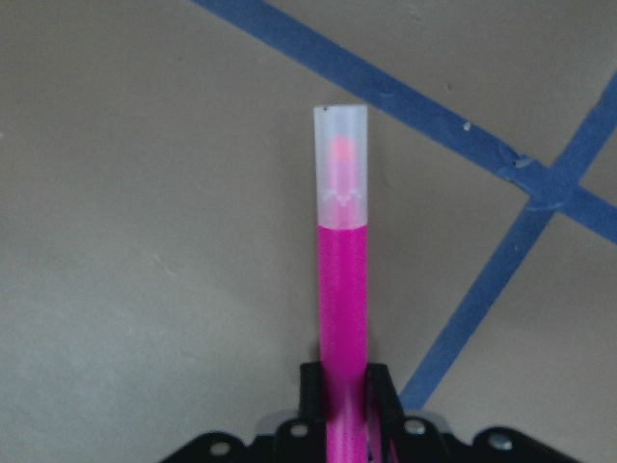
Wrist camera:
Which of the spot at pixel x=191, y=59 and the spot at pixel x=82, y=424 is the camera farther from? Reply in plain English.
The spot at pixel x=82, y=424 is the more distant one.

